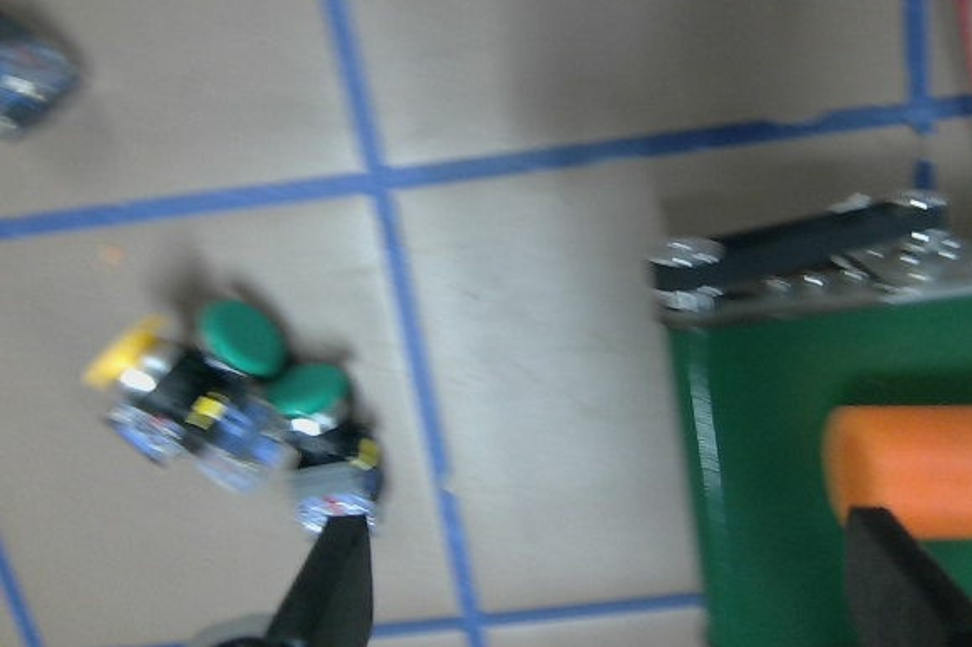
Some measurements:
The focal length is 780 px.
If this photo were printed on thin paper and held up to a light, would the orange plastic cylinder at <962, 471> look to the left or right of the green button at <237, 331> when seen from the front?
[a] right [b] left
-> a
Which gripper side, left or right, should face away from the green button at <237, 331> for a sideways push, as the camera sees it?
[a] right [b] left
-> a
